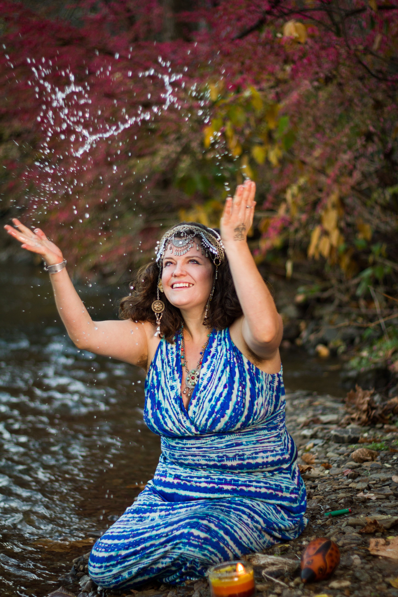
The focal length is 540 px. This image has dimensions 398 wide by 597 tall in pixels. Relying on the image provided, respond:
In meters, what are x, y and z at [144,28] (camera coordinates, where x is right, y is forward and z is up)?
(-0.77, 7.71, 3.83)

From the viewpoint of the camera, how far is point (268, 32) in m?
4.96

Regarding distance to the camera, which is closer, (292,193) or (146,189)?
(292,193)

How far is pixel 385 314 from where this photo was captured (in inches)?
236

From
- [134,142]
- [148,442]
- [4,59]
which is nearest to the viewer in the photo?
[148,442]

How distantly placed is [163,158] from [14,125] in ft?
8.88

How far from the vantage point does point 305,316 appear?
8656 mm

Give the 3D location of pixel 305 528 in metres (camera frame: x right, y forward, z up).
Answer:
(0.53, 2.73, -1.15)

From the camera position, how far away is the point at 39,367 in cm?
771

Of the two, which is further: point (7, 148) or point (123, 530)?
point (7, 148)

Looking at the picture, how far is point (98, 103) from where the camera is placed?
7254 millimetres

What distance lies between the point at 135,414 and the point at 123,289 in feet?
24.4

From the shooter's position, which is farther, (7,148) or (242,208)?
(7,148)

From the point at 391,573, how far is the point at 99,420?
400 cm

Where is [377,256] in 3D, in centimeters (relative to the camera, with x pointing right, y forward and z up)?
(196, 598, 46)

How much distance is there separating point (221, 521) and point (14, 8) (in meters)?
6.00

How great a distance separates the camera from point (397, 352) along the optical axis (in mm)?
5785

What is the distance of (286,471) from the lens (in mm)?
2777

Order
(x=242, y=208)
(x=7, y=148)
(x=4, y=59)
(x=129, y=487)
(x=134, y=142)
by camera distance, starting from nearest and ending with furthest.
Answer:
(x=242, y=208), (x=129, y=487), (x=4, y=59), (x=134, y=142), (x=7, y=148)

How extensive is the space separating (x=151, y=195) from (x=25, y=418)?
5.13 m

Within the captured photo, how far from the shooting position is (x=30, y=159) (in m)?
10.1

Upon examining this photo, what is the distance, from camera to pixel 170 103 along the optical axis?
681cm

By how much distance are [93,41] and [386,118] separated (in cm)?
390
